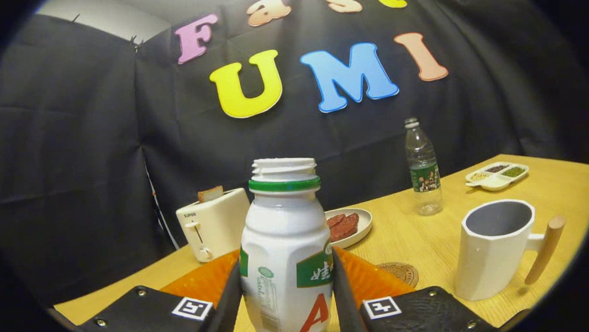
<question>Point to a wooden table, then give the depth in inches.</question>
<answer>430,242, 10.3 in</answer>
<question>How far from the camera would you say the surface at 227,249 is? Tell me briefly.</question>
<answer>Close to 15.5 in.</answer>
<question>Answer this for the image: the surface at 387,114 closer to the camera than the white toaster? (yes/no)</question>
<answer>No.</answer>
<question>Is a white plastic bottle visible? (yes/no)</question>
<answer>Yes.</answer>
